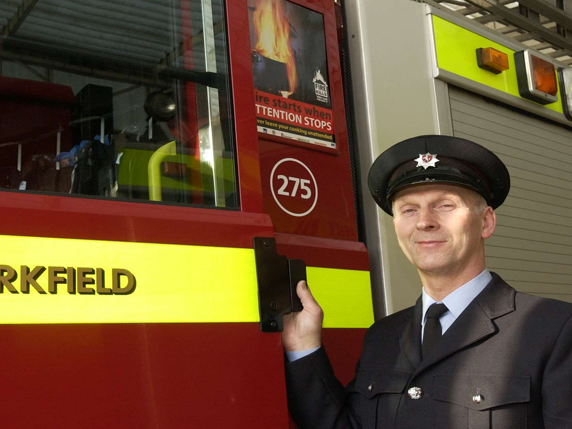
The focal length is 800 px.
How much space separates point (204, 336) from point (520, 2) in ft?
8.83

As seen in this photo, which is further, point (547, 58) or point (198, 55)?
point (547, 58)

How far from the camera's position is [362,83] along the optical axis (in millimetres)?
2271

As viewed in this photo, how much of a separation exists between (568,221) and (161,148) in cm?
182

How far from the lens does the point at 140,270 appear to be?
1.41 metres

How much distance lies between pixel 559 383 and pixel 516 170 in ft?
4.59

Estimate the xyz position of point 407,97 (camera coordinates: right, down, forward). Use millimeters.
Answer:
(358, -344, 2367)

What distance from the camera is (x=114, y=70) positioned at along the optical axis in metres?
1.64

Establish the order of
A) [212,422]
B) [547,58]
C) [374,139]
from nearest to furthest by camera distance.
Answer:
[212,422] < [374,139] < [547,58]

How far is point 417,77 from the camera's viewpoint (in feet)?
7.91

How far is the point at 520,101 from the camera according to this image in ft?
9.17

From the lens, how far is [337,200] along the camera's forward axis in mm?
2051

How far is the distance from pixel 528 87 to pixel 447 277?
4.45 ft

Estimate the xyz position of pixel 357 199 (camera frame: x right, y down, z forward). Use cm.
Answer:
(20, -4, 222)

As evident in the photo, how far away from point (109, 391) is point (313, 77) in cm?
105

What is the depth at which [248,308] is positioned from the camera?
5.07ft

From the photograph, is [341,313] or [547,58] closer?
[341,313]

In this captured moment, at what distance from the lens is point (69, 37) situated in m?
1.58

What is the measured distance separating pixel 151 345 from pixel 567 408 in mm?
739

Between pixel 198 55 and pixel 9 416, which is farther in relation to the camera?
pixel 198 55

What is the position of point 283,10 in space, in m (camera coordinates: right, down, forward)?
(-0.01, -0.51, 2.02)

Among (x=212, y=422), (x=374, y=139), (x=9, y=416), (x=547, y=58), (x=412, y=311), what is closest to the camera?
(x=9, y=416)

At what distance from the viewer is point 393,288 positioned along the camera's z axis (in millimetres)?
2104
